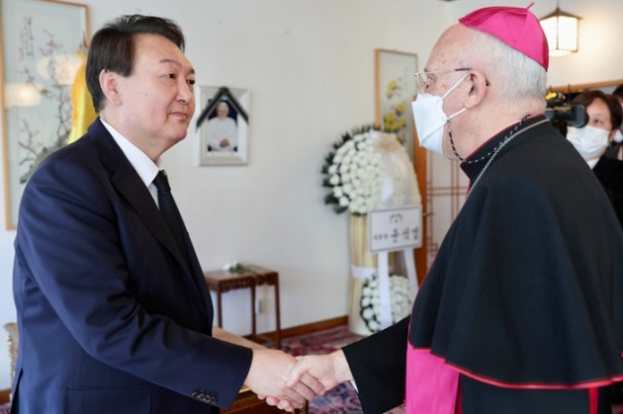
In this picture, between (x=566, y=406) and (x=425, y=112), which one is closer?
(x=566, y=406)

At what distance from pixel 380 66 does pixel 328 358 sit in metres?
4.15

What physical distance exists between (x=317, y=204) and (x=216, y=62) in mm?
1469

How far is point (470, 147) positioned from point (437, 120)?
0.37ft

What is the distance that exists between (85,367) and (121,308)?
0.55 feet

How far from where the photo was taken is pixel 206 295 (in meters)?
1.48

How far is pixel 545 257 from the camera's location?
3.50ft

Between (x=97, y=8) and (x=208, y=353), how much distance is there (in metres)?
3.24

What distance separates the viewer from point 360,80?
528 cm

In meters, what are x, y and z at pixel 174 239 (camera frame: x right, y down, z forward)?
(-0.34, 0.08, 1.47)

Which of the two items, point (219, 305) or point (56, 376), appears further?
point (219, 305)

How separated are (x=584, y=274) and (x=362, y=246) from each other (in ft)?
12.8

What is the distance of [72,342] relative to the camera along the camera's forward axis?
129 cm

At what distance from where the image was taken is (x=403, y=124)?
5.61 m

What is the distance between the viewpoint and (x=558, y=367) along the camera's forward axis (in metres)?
1.07

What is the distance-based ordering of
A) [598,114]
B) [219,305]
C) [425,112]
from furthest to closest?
[219,305] > [598,114] > [425,112]

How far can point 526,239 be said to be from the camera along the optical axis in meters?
1.08

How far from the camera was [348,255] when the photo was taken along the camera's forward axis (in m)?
5.32

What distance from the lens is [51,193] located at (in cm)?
125

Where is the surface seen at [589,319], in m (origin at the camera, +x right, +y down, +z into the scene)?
(0.51, 0.21, 1.07)

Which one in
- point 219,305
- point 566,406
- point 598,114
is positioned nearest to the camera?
point 566,406

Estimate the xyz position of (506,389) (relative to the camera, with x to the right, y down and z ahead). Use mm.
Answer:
(361, 336, 1085)

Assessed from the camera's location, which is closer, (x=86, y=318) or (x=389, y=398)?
(x=86, y=318)
